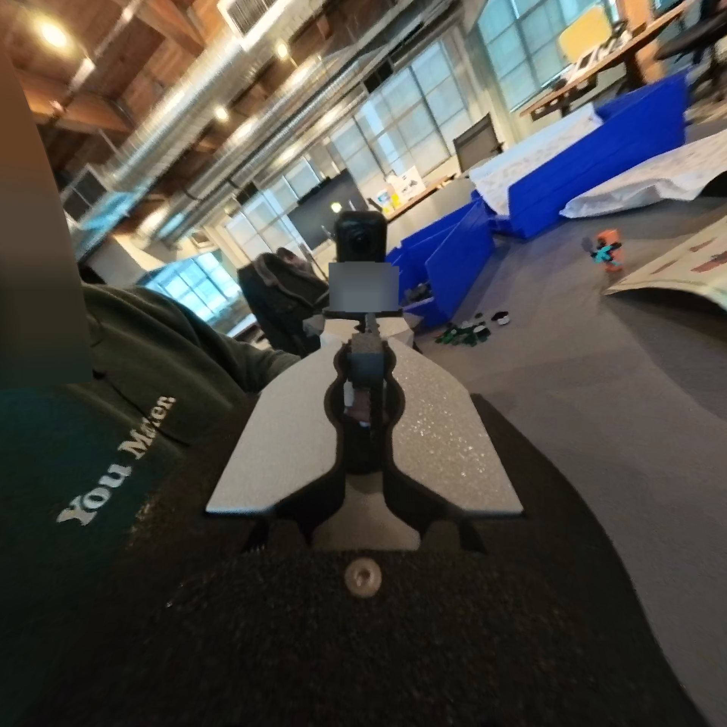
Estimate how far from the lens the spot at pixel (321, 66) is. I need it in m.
4.143 meters

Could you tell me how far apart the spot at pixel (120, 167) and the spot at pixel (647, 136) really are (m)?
4.473 meters

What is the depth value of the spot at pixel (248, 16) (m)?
2.559 meters

